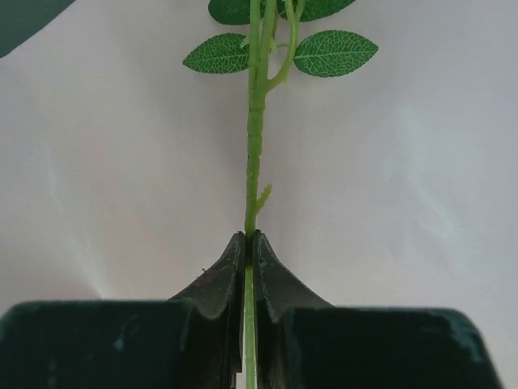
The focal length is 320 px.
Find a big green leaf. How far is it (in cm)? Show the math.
Position in the image: (332, 53)
Edges: (295, 53), (374, 53)
Size in pixels = 374 - 295 = 79 px
Real size ≈ 4.0 cm
Distance from the camera = focal length · real size / size in pixels = 320 · 4.0 / 79 = 16.2 cm
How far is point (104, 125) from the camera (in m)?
0.20
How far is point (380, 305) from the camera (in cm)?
18.5
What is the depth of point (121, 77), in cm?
19.2
